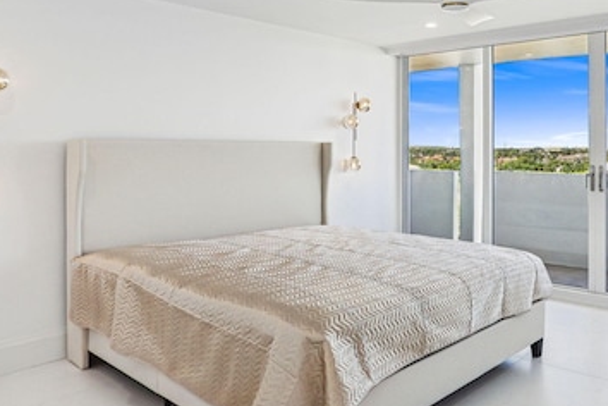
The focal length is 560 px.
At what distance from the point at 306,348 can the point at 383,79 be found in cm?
427

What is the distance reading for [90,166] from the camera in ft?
12.5

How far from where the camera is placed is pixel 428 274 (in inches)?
116

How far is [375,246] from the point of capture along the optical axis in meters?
3.68

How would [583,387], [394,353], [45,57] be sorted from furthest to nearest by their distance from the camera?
[45,57], [583,387], [394,353]

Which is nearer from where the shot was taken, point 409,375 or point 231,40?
point 409,375

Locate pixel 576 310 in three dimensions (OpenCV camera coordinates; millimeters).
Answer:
(2266, 904, 4460)

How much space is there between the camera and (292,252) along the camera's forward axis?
3576 millimetres

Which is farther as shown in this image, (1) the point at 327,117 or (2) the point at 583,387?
(1) the point at 327,117

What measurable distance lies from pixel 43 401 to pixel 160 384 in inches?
27.8

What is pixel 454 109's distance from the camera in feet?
18.5

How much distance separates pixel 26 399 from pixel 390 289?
6.76 ft

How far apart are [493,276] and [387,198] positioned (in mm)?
3046

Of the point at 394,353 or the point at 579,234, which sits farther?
the point at 579,234

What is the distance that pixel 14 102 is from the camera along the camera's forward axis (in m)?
3.69

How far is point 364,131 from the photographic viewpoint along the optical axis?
5.80 m

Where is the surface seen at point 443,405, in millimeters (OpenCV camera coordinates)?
(752, 1067, 3000)

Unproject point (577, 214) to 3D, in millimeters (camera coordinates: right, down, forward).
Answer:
(2440, 111, 4706)

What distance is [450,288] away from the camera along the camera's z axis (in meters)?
2.83

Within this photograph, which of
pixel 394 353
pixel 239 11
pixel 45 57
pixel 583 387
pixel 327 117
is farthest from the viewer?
pixel 327 117

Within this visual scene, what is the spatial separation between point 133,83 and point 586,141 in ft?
12.1

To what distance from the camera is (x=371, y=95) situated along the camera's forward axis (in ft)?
19.1

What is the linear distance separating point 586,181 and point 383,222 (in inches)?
86.9
